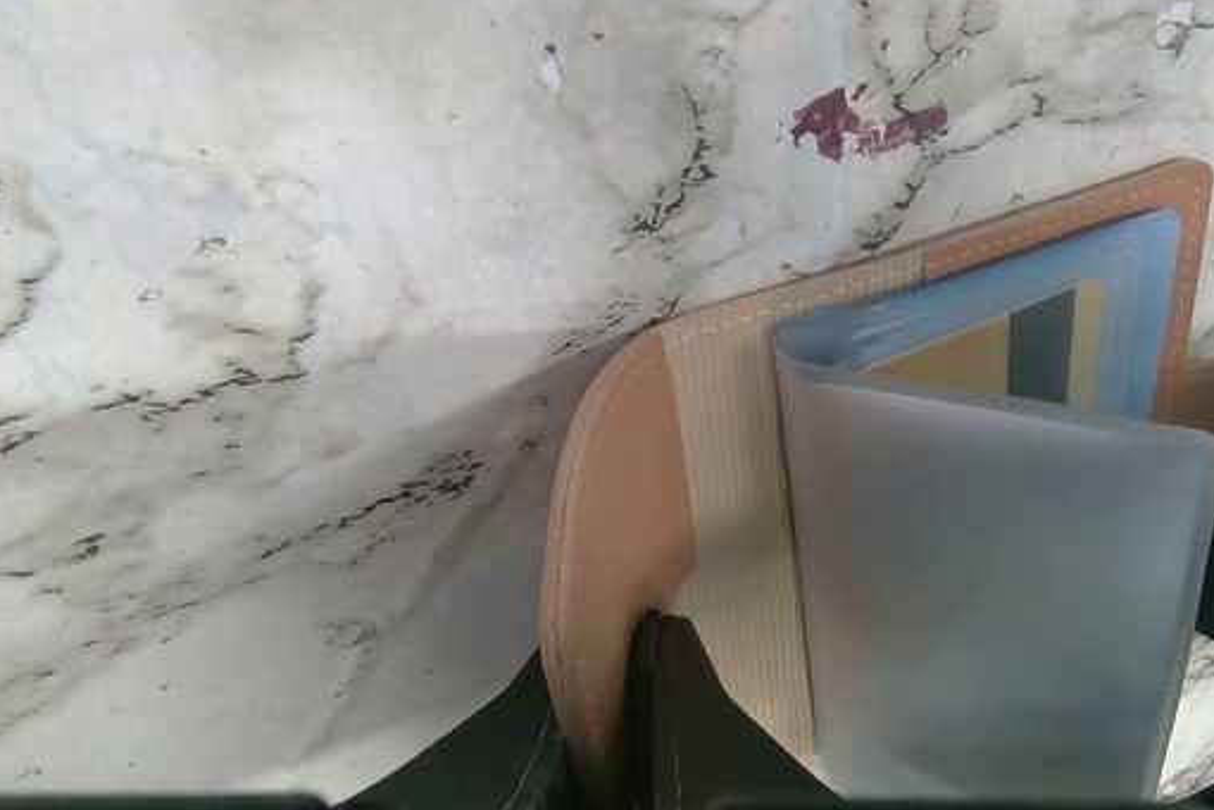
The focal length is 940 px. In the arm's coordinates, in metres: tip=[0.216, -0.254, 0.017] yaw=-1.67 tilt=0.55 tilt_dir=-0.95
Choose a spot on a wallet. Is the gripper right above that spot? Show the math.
Wallet: at (670, 506)
Spot straight below the gripper: (613, 617)
Gap right in the image ≈ 0.008 m
Gap up in the image ≈ 0.022 m
Image right, in the arm's axes = (cos(yaw), sin(yaw)) = (cos(-1.67), sin(-1.67)) = (-0.099, -0.995)
Image up, in the arm's axes = (-sin(yaw), cos(yaw)) = (0.995, -0.099)
Move = gap right · image right + gap up · image up = 0.008 · (-0.099, -0.995) + 0.022 · (0.995, -0.099) = (0.021, -0.010) m
Target = tip + move = (0.216, -0.254) + (0.021, -0.010) = (0.237, -0.264) m
Distance to move = √(0.021² + (-0.010)²) = 0.023 m
Lined up (within 0.02 m)? 0.023 ≥ 0.02, so no
